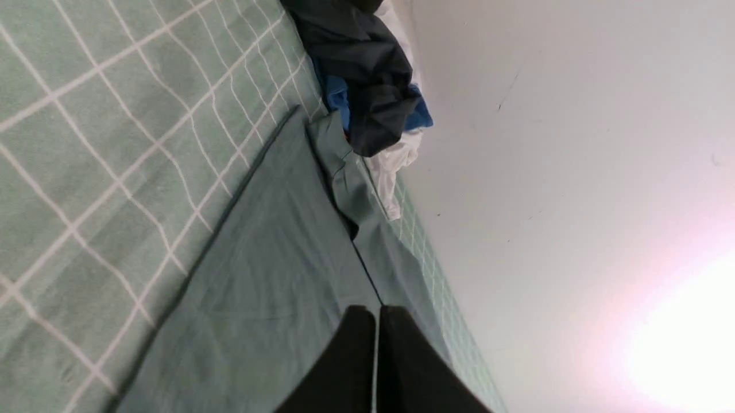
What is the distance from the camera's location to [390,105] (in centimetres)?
58.6

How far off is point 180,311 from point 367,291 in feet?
0.968

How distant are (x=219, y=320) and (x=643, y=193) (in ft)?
2.268

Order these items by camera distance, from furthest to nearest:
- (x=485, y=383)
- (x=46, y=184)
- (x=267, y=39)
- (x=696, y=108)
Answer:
(x=485, y=383)
(x=696, y=108)
(x=267, y=39)
(x=46, y=184)

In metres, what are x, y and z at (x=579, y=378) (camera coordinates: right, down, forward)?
(0.412, 0.327, 1.028)

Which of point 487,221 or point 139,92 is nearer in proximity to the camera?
point 139,92

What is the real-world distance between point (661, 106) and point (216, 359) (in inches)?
26.20

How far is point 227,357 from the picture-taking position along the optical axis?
29.9 cm

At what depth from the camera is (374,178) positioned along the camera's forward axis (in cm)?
67.1

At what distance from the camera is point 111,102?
0.267 m

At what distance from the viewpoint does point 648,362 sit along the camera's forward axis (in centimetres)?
96.1

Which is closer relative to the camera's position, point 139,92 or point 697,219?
point 139,92

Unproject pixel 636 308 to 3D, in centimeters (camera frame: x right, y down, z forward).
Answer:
(45.9, 16.5, 89.9)

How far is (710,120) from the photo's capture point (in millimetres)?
694

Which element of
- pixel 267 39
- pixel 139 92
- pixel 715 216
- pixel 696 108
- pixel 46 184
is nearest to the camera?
pixel 46 184

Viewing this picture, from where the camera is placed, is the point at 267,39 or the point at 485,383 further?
the point at 485,383

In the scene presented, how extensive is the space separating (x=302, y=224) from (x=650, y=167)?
560mm

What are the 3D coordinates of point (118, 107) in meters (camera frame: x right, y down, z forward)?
(-0.131, -0.055, 0.271)

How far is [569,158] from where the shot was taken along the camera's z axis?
0.768 meters

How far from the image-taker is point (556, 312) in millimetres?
943

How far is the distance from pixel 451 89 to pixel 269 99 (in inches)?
14.51

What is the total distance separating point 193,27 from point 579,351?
902 millimetres

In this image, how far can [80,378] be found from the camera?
0.686ft
